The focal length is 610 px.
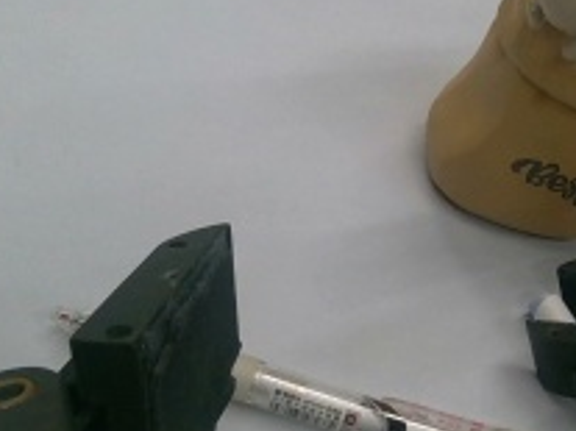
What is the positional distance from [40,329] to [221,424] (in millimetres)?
54

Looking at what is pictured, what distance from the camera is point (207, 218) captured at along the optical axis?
0.203 meters

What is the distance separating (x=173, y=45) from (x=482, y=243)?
0.147 m

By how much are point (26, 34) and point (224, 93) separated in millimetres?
74

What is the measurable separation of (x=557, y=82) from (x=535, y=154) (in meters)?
0.026

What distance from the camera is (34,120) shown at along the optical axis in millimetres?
216

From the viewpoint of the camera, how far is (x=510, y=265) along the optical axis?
8.49 inches

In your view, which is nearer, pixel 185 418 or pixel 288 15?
pixel 185 418

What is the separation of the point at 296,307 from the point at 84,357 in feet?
0.390

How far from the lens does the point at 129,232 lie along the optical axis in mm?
193

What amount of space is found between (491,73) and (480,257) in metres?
0.065

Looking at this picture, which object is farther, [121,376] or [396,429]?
[396,429]

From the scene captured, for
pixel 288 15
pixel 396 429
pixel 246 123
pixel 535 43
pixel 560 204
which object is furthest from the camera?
pixel 288 15

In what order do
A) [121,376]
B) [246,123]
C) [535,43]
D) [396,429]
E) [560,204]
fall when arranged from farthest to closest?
1. [246,123]
2. [560,204]
3. [535,43]
4. [396,429]
5. [121,376]

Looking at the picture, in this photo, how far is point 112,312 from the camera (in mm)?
76

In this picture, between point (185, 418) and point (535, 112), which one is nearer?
point (185, 418)

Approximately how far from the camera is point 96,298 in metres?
0.175

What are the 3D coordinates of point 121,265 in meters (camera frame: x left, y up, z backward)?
(0.048, -0.015, -0.184)

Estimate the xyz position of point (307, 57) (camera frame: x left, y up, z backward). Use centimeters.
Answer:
(-1.0, 7.0, -27.5)

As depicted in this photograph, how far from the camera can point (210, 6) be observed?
28.3 centimetres

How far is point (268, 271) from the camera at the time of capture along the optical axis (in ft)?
0.633

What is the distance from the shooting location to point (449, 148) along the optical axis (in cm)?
21.7

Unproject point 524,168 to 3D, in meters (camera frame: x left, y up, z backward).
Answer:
(-0.081, 0.016, -0.200)
